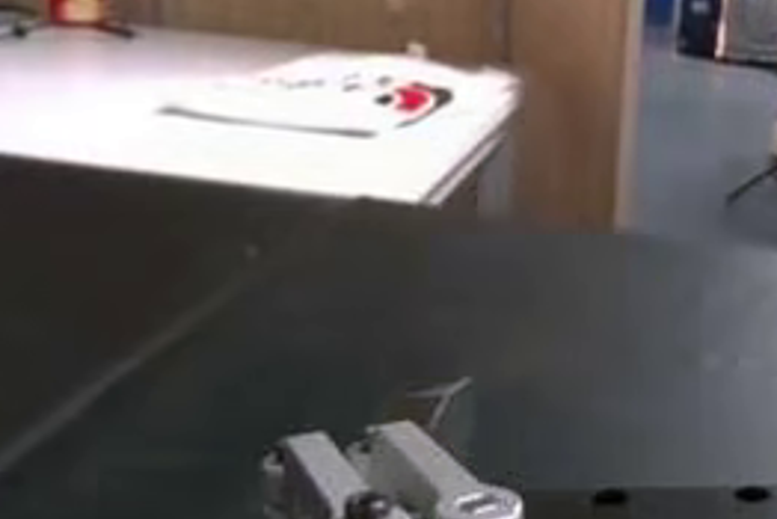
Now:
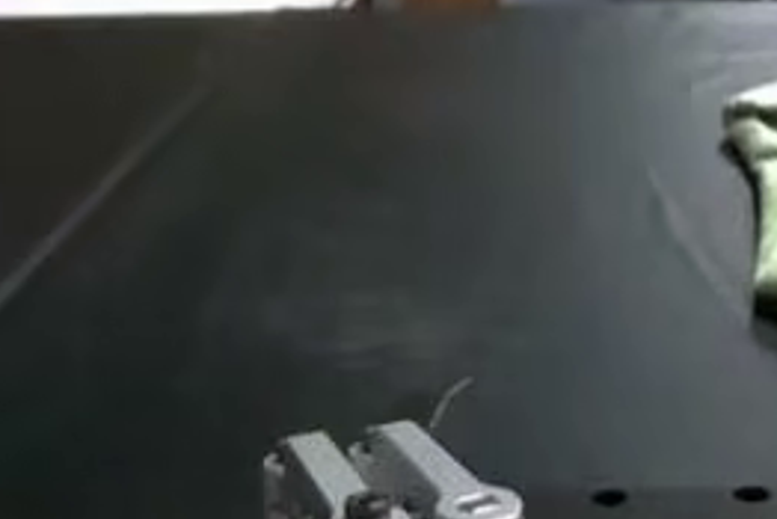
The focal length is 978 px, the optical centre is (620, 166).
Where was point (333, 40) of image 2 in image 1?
[409, 247]
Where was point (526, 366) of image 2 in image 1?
out of view
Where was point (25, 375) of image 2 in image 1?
out of view
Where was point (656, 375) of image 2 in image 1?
out of view
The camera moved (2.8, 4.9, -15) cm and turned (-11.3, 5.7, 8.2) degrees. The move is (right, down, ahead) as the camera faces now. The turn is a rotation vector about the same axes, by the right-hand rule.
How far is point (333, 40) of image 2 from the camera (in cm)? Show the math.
Same point in image 1: (409, 247)
Lens distortion: small
Without the rotation = (409, 247) rotated by (11.3, -5.7, -8.2) degrees = (305, 91)
Parallax in y = 91 - 40 = 51 px
Pixels from centre = 91 - 166 = -75 px
Depth = (focal length × move down - pixels from centre × move ahead) / parallax = (978 × 4.9 - (-75) × (-15)) / 51 = (4792.2 - 1125) / 51 = 3667.2 / 51 = 71.9 cm
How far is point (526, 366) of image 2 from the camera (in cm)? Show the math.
Same point in image 1: out of view, so can't triangulate
Depth ≈ 37.6 cm
